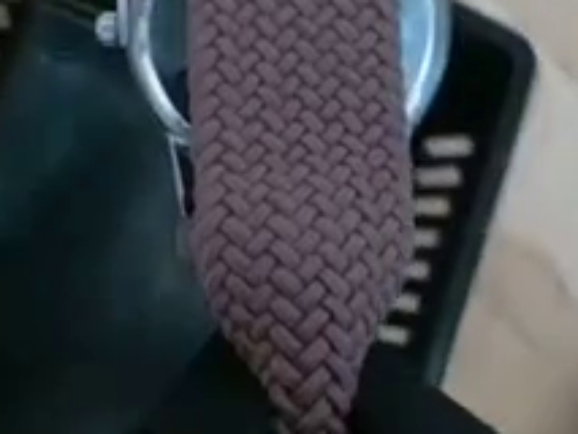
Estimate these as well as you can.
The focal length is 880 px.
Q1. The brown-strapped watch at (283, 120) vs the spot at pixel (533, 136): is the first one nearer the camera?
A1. yes

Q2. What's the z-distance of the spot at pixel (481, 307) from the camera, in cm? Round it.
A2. 23 centimeters

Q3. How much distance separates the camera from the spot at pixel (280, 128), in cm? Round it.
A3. 9 centimeters

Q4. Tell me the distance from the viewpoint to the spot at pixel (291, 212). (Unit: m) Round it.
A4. 0.09 meters

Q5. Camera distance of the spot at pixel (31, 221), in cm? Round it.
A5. 19 centimeters

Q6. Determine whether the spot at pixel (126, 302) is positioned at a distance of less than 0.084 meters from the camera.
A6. no

